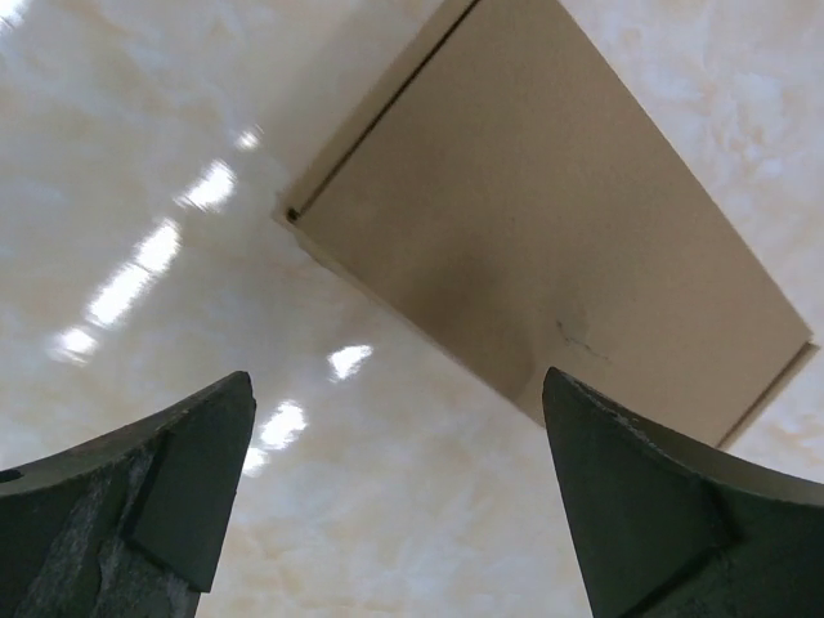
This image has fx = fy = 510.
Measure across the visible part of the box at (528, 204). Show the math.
Physical size ≈ 18.3 cm
Edge pixels: (378, 82), (768, 399)
Size in the image = sqrt((768 - 378)^2 + (399 - 82)^2) = 503 px
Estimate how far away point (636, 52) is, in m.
0.195
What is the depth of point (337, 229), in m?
0.133
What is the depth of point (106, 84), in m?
0.155
